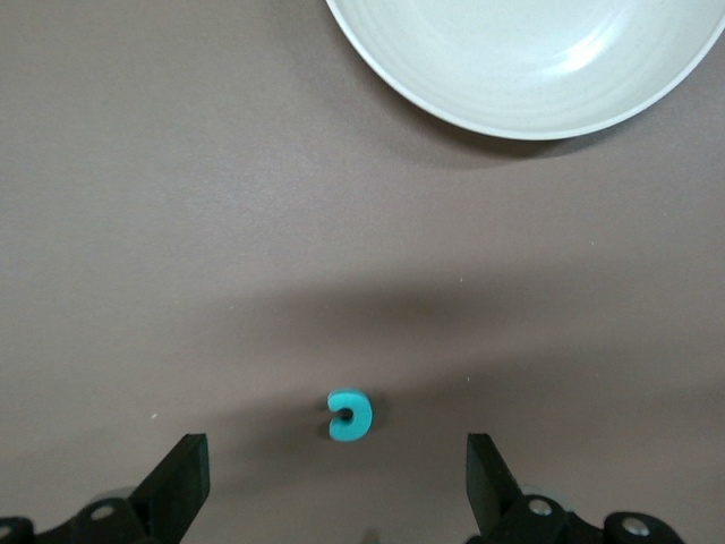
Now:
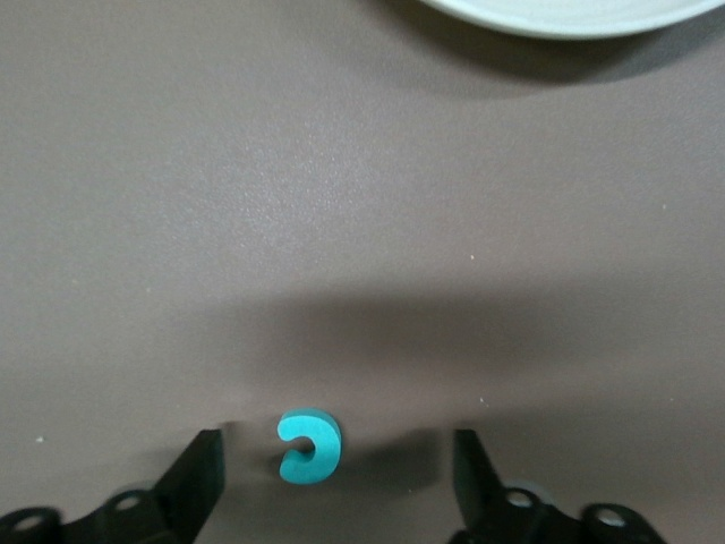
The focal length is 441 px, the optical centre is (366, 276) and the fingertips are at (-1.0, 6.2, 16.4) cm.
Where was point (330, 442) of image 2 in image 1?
[365, 411]
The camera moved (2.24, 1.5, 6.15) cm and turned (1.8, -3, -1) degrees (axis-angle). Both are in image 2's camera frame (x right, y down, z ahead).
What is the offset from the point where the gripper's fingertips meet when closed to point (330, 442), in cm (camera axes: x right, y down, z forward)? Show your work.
Match in image 1: (365, 411)
Lens distortion: small
With the camera's turn undone = (365, 411) rotated by (-1.8, 3, 1) degrees = (386, 427)
Disparity in x = 386 - 330 = 56 px
Pixels from centre = 386 - 366 = 20 px
Depth = (focal length · move right - pixels from centre · move ahead) / disparity = (441 · 2.24 - 20 · 6.15) / 56 = (987.84 - 123) / 56 = 864.84 / 56 = 15.4 cm
Right of the camera = (x - centre x) · depth / focal length = (330 - 366) · 15.4 / 441 = -1.3 cm
Down from the camera = (y - centre y) · depth / focal length = (442 - 276) · 15.4 / 441 = 5.8 cm
Offset = (right, down, depth) - fingertips = (-1.3, 5.8, 15.4) - (-1.0, 6.2, 16.4) = (-0.3, -0.4, -1.0) cm
Would closing now pinch that exact spot? yes
